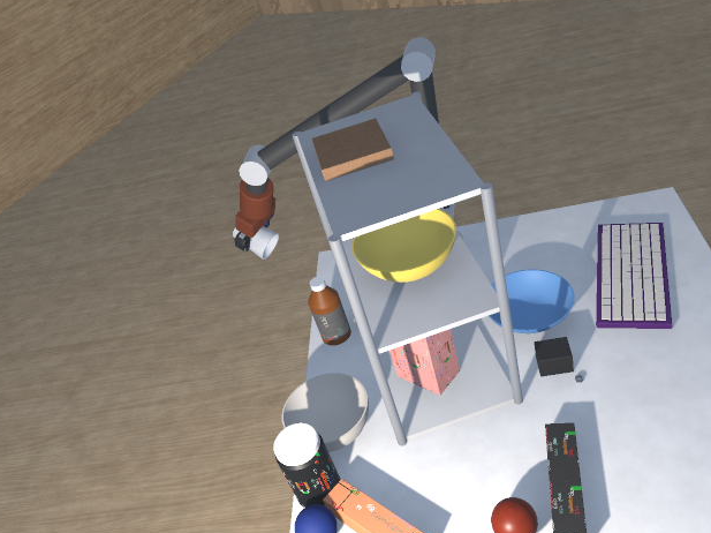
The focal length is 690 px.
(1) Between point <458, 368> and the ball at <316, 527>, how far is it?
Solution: Approximately 39.1 cm
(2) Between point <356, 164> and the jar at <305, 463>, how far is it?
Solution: Approximately 45.9 cm
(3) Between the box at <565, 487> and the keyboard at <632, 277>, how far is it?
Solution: Approximately 49.9 cm
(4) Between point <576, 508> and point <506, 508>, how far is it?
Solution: Approximately 10.4 cm
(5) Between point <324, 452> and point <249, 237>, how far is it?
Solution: Approximately 61.5 cm
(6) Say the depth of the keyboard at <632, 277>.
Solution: Approximately 133.8 cm
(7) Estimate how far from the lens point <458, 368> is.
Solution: Approximately 126.2 cm
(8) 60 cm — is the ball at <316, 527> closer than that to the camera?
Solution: No
